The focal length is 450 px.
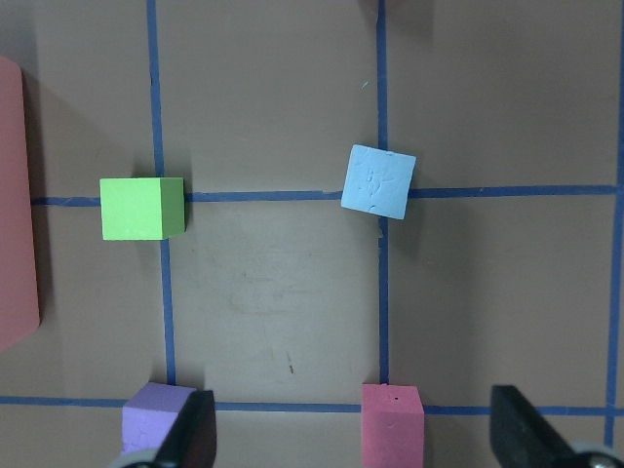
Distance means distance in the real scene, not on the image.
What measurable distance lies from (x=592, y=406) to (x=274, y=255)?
379 millimetres

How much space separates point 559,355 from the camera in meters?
0.481

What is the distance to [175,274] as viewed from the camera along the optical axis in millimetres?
504

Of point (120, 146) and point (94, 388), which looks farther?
point (94, 388)

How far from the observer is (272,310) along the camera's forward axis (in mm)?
500

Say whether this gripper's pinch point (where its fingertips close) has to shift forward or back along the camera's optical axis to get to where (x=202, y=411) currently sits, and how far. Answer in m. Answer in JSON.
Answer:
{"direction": "back", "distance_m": 0.029}

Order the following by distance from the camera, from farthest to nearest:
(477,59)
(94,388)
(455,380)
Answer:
1. (94,388)
2. (455,380)
3. (477,59)

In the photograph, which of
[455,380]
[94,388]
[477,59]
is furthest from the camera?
[94,388]

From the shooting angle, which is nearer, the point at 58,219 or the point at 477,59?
the point at 477,59

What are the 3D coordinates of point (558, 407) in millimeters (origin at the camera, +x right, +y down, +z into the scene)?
(263, 185, 487)

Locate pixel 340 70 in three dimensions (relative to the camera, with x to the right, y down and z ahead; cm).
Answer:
(2.7, -17.1, 46.8)

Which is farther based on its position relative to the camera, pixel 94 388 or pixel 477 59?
pixel 94 388

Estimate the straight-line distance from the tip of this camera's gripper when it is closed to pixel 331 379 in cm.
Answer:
35.8

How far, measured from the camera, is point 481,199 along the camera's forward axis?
471 millimetres

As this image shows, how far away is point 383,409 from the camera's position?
0.453 meters

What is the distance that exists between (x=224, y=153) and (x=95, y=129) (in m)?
0.146

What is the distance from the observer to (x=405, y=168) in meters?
0.415

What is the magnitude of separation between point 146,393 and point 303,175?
29.4 cm

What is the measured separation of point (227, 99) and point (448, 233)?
27.3 cm

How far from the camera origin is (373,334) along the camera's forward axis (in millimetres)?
495

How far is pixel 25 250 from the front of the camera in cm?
49.6

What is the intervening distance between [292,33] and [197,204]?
206 millimetres

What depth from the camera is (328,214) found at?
485 millimetres

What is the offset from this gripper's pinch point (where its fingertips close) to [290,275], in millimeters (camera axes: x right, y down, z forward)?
(-39, -14, 334)

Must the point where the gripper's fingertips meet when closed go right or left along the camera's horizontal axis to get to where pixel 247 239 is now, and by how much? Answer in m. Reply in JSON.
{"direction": "left", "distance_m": 0.086}

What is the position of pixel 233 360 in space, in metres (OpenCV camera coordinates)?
(-0.091, 0.140, 0.510)

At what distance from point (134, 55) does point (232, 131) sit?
0.436 ft
